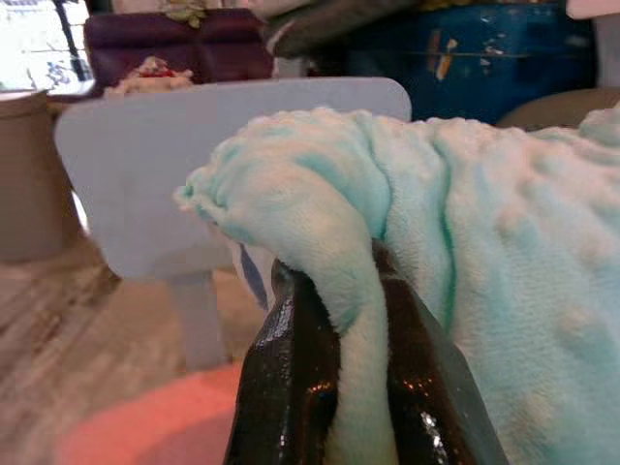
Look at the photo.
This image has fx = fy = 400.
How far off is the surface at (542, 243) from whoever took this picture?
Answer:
Roughly 9 cm
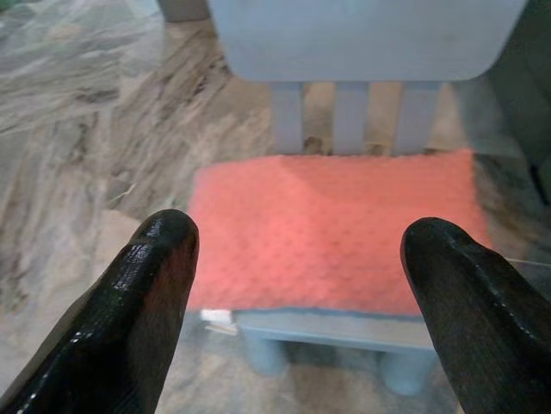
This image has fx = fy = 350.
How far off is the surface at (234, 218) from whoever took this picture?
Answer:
Roughly 49 cm
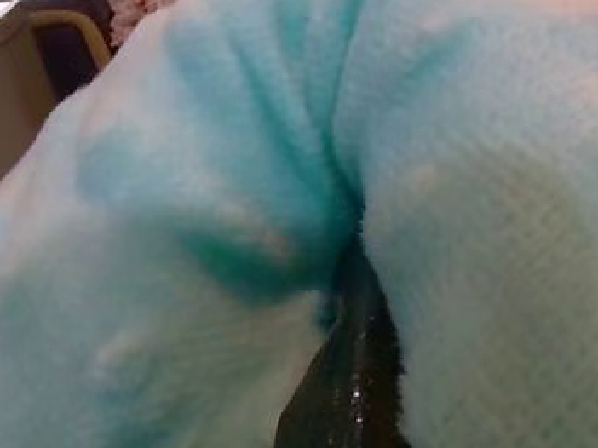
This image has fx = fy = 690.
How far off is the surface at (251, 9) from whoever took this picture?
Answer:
Roughly 10 cm
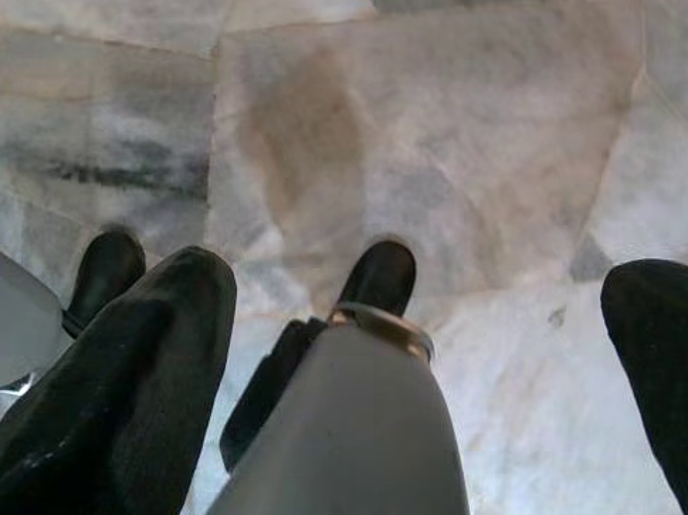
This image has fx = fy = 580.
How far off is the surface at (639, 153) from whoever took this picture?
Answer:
Roughly 62 cm
